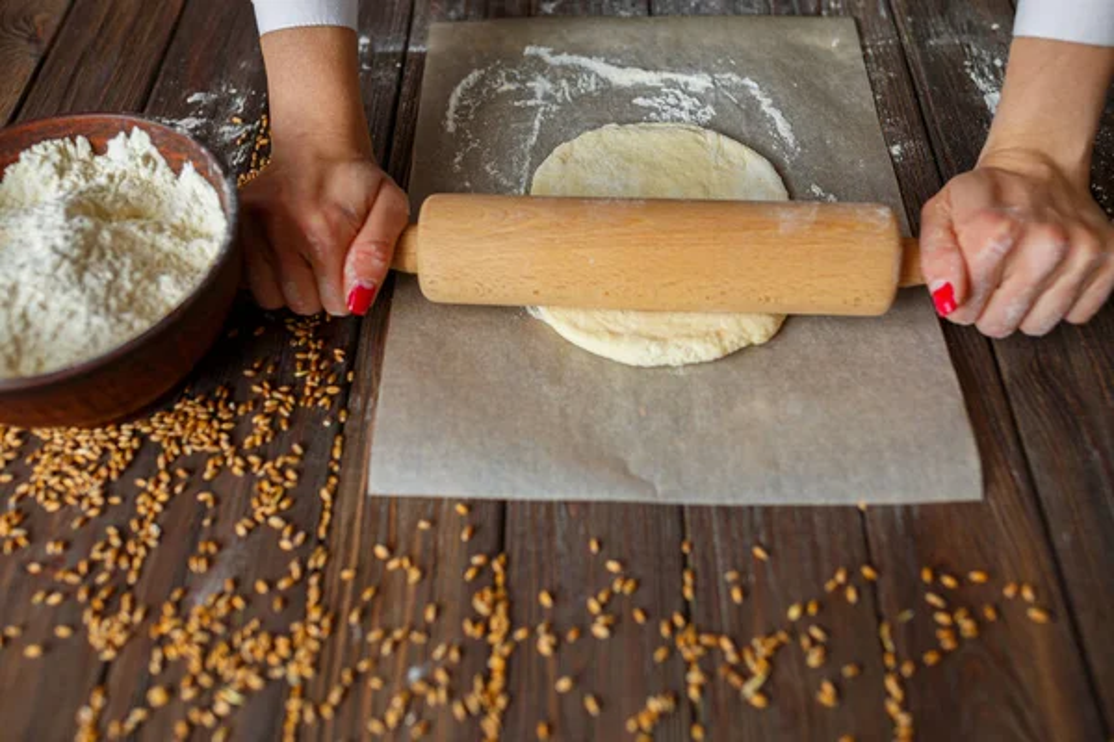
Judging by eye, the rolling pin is 25 inches from the camera.
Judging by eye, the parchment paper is 25 inches from the camera.
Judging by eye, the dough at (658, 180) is 29 inches from the camera.
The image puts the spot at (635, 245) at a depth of 25 inches.
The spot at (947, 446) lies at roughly 25 inches from the camera.
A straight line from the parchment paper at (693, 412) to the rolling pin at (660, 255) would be 3 inches long.
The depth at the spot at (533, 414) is 25 inches.
